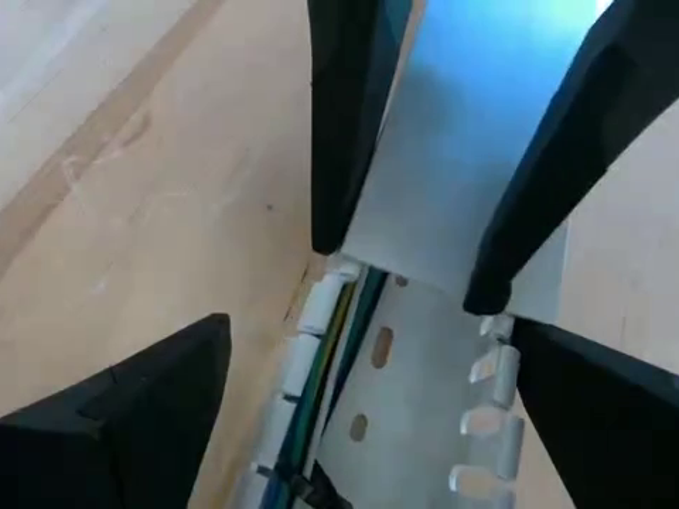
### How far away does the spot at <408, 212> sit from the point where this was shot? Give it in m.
0.108 m

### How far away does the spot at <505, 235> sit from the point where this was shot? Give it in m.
0.095 m

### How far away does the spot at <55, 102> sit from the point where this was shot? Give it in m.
0.167 m

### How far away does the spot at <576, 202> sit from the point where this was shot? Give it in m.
0.092 m

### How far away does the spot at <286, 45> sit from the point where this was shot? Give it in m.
0.190 m

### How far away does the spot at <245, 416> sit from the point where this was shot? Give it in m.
0.130 m

